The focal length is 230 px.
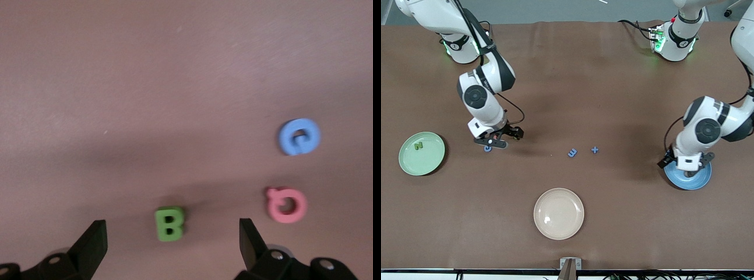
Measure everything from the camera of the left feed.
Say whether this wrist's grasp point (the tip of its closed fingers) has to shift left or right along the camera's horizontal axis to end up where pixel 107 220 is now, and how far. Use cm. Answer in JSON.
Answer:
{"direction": "left", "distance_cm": 6.6}

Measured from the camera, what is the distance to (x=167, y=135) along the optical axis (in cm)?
20.0

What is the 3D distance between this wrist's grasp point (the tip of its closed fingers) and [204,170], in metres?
0.058

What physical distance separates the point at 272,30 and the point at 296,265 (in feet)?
0.566

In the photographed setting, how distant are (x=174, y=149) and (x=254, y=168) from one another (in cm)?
7.4

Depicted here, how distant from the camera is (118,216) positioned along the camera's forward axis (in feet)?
0.695

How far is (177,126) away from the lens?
199mm

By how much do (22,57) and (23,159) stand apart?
91mm

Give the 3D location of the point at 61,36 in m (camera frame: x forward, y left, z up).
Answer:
(0.191, 0.108, 0.089)

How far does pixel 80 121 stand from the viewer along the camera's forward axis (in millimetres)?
200

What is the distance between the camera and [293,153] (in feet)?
0.630

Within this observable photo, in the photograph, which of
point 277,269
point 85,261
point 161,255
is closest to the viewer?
point 277,269

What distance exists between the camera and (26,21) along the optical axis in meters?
0.190

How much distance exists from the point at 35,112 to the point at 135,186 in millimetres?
111

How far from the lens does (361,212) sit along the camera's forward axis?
0.206m

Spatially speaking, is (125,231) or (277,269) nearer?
(277,269)

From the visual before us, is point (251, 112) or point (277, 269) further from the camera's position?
point (251, 112)

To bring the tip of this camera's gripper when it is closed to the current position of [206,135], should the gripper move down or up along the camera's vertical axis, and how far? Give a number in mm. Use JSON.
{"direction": "up", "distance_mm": 64}

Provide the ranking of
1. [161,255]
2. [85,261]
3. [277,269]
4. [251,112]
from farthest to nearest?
[161,255], [251,112], [85,261], [277,269]

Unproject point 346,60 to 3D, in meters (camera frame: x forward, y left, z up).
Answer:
(0.188, -0.134, 0.068)

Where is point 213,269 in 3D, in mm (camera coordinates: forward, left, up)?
(217, -24, -124)

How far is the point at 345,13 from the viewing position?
0.183 metres

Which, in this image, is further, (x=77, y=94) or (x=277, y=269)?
(x=77, y=94)

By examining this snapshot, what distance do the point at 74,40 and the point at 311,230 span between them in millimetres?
273

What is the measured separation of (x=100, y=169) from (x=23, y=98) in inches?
3.66

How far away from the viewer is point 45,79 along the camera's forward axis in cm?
19.6

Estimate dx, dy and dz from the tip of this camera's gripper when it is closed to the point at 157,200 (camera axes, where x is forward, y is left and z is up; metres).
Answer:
(0.045, 0.017, 0.005)
